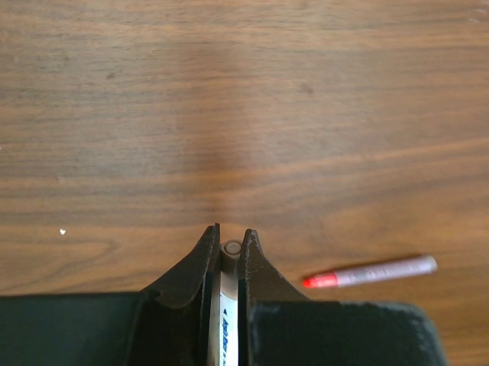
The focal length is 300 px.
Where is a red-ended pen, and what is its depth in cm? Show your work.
Pixel: (423, 264)
Endpoints: (303, 285), (435, 262)
Size in pixels = sqrt((435 - 303)**2 + (285 - 262)**2) = 134 px
Physical size ~ 10.5 cm
Distance = focal length * physical size / size in pixels = 300 * 10.5 / 134 = 23.5 cm
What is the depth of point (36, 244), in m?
0.196
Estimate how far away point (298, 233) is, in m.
0.215
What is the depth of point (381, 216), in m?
0.218
